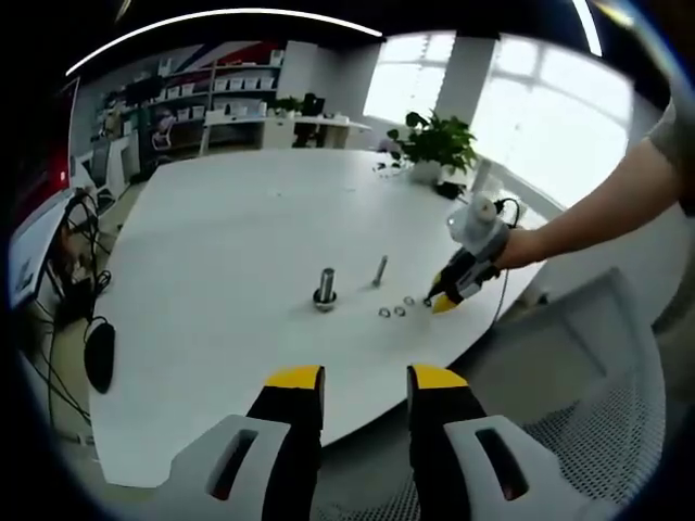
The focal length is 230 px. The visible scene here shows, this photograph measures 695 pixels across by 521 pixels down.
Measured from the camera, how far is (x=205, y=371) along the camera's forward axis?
0.215 m

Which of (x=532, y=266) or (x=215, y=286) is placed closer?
(x=215, y=286)

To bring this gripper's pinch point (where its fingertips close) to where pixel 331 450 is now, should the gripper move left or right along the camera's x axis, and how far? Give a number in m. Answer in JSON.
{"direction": "left", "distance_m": 0.031}

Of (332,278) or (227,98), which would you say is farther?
(227,98)

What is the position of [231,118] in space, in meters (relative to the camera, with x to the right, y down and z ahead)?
(-1.596, -1.787, 2.056)

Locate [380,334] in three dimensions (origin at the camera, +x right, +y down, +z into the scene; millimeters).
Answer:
(27, 103, 328)

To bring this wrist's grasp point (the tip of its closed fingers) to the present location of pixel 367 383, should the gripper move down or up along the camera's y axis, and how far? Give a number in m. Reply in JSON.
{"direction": "down", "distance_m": 0.099}

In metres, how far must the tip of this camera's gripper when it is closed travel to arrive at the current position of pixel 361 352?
0.187

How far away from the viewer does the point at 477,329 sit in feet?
1.221

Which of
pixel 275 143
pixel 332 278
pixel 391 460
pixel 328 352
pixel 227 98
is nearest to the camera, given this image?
pixel 391 460

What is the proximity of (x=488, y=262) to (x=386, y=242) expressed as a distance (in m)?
0.268

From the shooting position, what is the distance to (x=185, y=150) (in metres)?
2.948

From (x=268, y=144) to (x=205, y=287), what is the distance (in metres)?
2.834

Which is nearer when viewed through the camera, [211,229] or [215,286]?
[215,286]

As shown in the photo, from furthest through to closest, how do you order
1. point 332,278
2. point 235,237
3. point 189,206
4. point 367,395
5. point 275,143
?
point 275,143 → point 189,206 → point 235,237 → point 332,278 → point 367,395

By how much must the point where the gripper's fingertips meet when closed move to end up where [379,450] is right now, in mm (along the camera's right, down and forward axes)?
(22, 161, 74)

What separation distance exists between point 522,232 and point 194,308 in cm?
50.1

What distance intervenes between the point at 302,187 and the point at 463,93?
2.928 m

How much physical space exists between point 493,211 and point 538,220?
152.5 centimetres

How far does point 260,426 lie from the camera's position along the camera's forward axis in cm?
5.6

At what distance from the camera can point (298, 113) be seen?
2899mm

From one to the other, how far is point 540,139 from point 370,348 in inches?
111.58

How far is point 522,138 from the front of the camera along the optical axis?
72.94 inches

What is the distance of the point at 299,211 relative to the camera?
1.826ft

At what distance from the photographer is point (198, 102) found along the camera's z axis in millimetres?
2828

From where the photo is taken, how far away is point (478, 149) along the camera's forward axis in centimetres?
234.4

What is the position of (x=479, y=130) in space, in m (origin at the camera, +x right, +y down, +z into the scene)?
(1.453, -1.669, 2.237)
